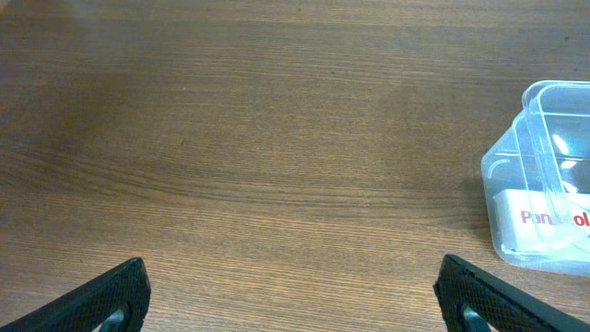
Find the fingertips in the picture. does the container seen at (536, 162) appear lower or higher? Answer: higher
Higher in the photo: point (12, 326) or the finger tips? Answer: the finger tips
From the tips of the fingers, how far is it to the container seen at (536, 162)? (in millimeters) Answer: approximately 210 mm
